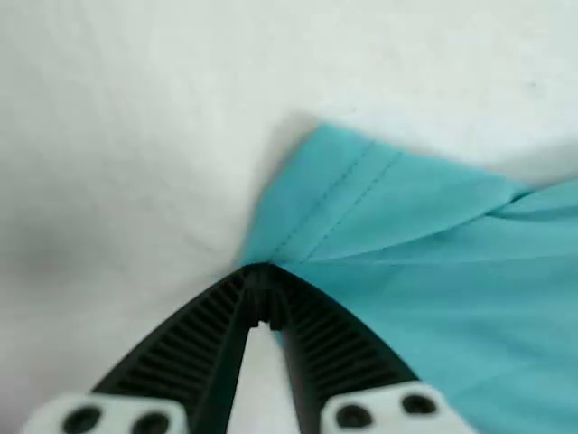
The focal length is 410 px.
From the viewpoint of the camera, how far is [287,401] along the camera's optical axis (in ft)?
0.496

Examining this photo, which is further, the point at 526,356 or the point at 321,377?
the point at 526,356

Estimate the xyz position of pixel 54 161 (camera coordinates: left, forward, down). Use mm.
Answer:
(66, 116, -16)

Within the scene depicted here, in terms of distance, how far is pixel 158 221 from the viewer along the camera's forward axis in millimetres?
124

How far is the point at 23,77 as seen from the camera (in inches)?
4.24

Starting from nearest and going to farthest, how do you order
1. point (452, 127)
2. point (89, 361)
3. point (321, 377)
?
point (321, 377) < point (452, 127) < point (89, 361)

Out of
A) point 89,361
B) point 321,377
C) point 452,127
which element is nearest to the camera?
point 321,377

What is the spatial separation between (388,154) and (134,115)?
71 millimetres

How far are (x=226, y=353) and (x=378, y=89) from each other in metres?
0.077

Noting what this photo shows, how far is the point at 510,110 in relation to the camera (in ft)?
0.363

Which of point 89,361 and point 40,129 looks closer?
point 40,129

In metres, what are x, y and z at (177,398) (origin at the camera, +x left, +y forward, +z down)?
(0.022, 0.080, 0.035)

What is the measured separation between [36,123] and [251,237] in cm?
6.7

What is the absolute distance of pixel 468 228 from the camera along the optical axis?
0.411 ft

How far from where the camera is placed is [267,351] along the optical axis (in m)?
0.142

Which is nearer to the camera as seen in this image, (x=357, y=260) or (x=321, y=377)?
(x=321, y=377)

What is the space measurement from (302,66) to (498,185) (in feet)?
0.216

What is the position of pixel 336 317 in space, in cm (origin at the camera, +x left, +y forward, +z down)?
(-1.2, 10.2, 2.5)

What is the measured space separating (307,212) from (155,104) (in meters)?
0.052

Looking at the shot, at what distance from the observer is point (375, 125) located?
112 mm

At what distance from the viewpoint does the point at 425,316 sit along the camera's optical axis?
0.139 m

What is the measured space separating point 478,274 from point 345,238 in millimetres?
47

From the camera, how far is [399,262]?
132 mm
